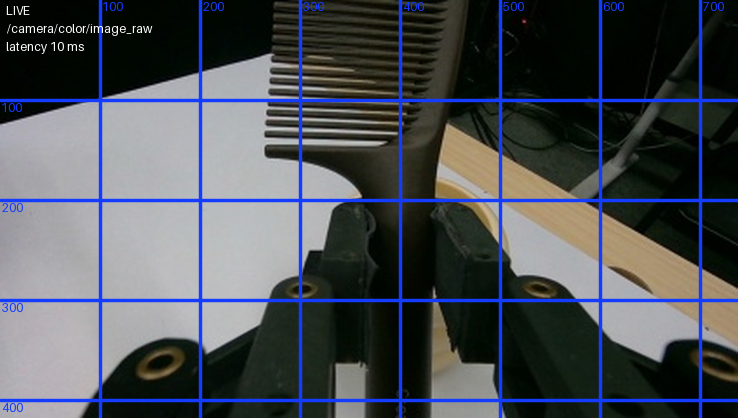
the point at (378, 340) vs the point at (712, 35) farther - The point at (712, 35).
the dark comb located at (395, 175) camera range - 9.5 cm.
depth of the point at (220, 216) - 33.8 cm.
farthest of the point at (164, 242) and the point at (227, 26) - The point at (227, 26).
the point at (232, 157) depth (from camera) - 39.9 cm.
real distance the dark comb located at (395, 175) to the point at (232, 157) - 34.3 cm.
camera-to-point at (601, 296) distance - 29.9 cm.
